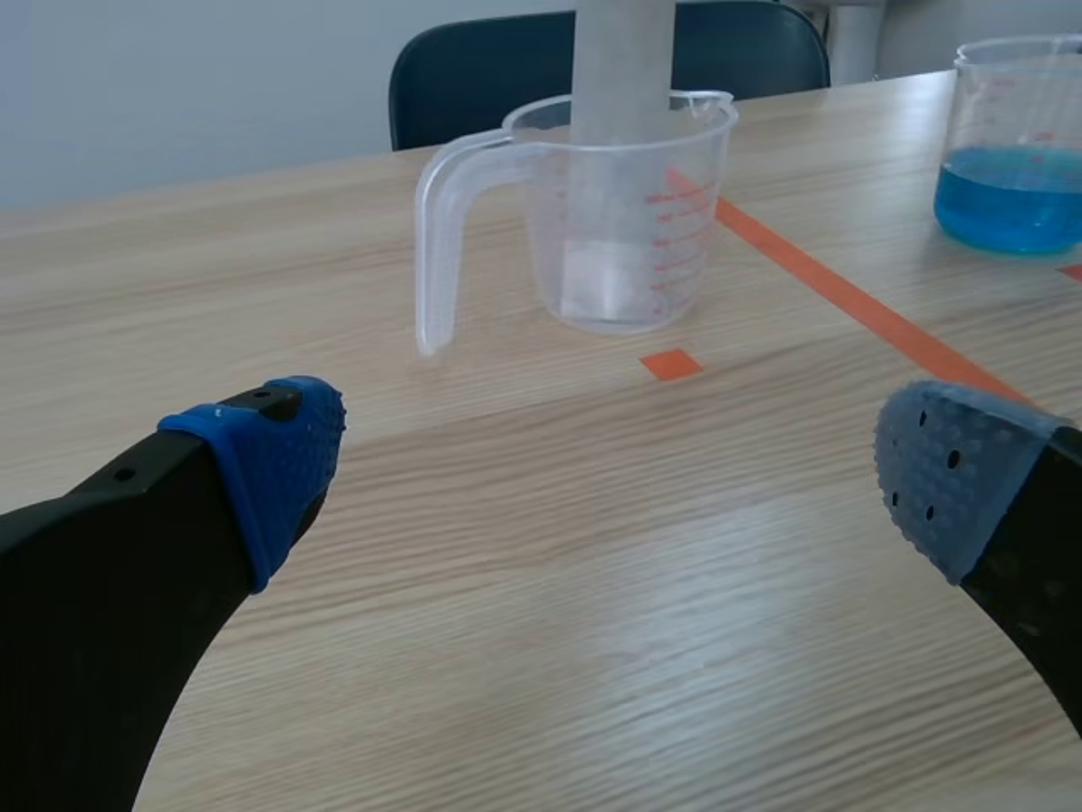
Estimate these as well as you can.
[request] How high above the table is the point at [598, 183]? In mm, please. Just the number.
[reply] 73
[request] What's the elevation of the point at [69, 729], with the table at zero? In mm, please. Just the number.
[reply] 96
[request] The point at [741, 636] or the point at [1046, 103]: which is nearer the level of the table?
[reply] point at [741, 636]
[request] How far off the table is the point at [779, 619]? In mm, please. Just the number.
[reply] 0
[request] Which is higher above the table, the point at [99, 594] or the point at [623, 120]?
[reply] point at [99, 594]
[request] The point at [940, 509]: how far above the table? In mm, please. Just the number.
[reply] 84
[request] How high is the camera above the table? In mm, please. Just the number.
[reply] 153
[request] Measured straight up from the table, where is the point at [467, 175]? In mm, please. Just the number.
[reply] 80
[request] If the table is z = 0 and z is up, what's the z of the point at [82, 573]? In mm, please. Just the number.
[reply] 106
